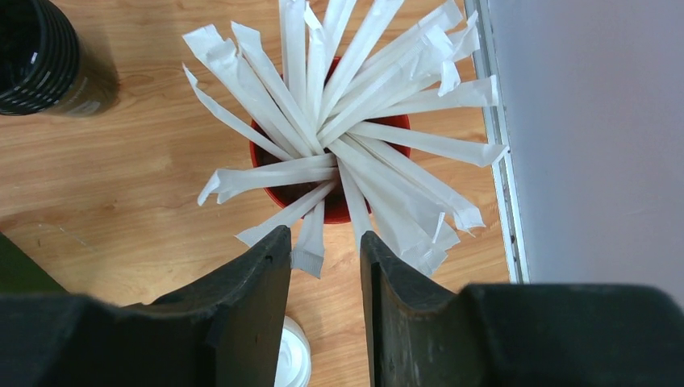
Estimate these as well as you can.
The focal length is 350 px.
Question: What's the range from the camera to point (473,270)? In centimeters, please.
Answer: 40.8cm

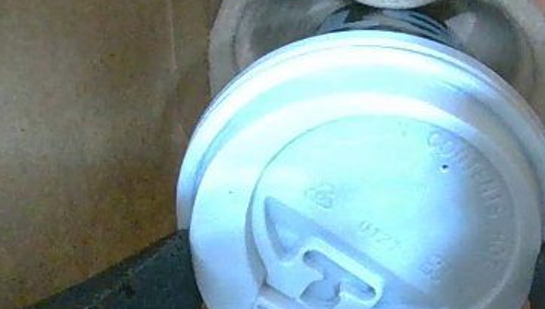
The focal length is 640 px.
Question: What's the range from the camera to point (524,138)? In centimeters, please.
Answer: 12.4cm

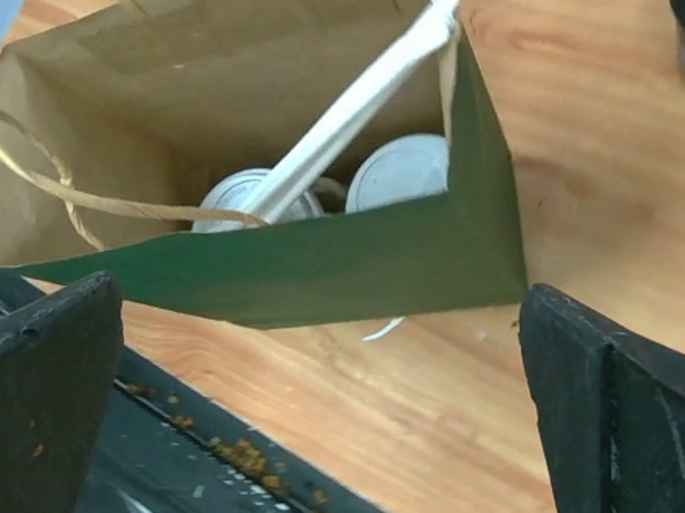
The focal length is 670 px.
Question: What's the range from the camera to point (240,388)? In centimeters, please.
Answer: 53.0cm

